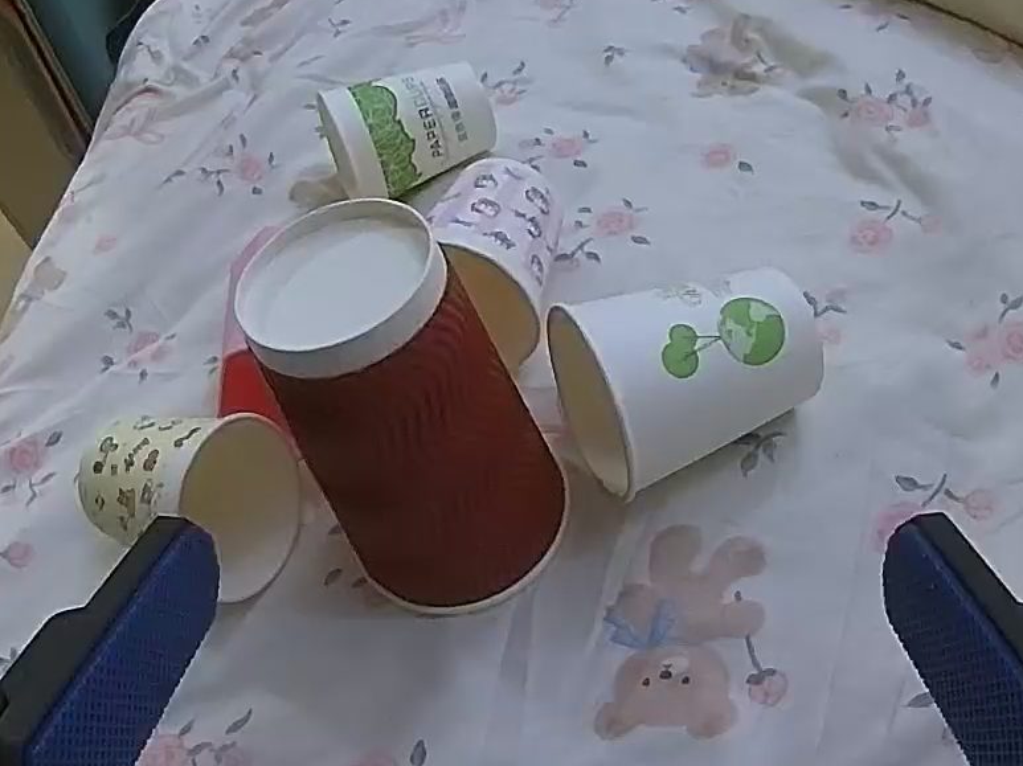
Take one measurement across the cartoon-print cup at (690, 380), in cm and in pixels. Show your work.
Real span ≈ 5.7 cm
Opposite edges: (674, 286), (704, 456)
Span in pixels = √((704 - 674)² + (456 - 286)²) = 173 px
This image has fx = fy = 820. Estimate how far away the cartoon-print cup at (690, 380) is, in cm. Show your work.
Depth = focal length · real span / span in pixels = 820 · 5.7 / 173 = 27.0 cm
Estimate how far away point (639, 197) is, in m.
0.400
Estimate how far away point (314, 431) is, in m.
0.218
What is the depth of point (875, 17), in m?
0.448
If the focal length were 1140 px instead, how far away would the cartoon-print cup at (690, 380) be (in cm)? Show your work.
Depth = focal length · real span / span in pixels = 1140 · 5.7 / 173 = 37.6 cm
